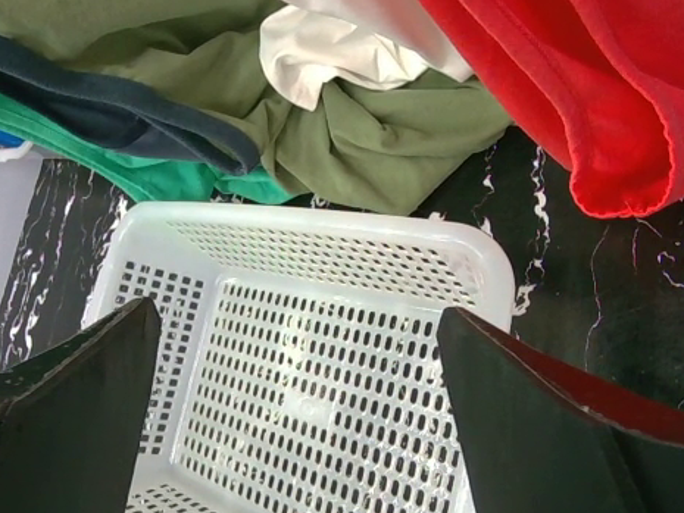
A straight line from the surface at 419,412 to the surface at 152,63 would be twenty-eight centimetres long.
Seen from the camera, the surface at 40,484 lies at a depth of eight centimetres.
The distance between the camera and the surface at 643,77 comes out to twenty-three centimetres.
